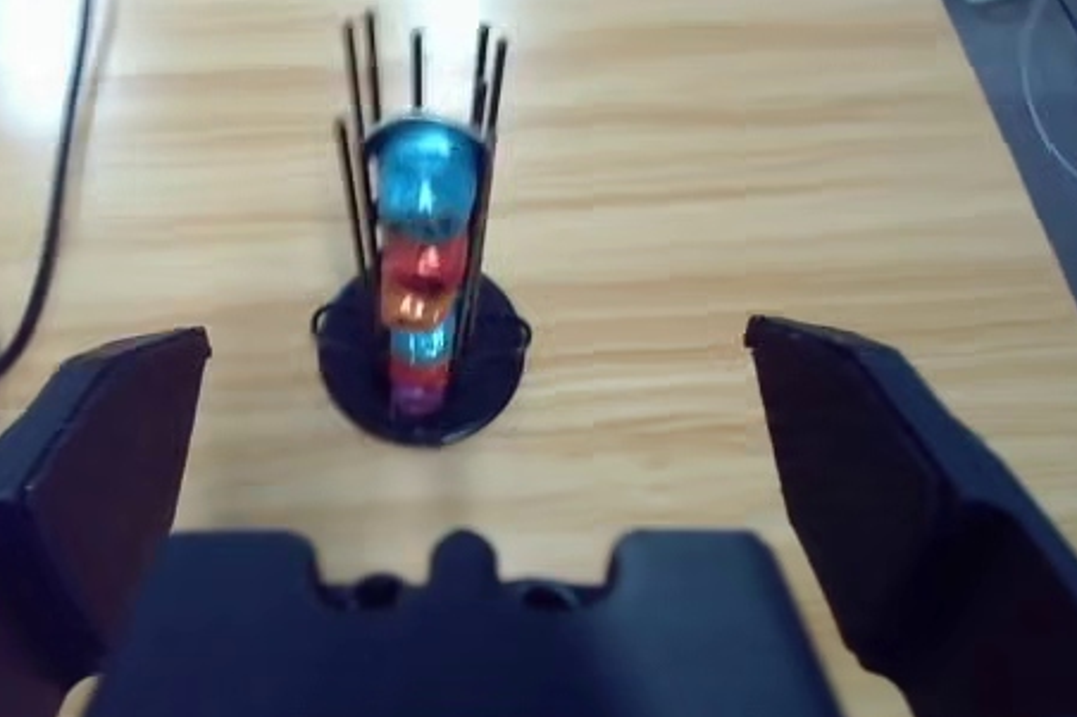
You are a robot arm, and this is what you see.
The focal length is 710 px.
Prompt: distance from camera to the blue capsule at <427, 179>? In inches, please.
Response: Roughly 7.3in.

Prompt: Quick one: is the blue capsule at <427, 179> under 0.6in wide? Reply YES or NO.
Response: NO

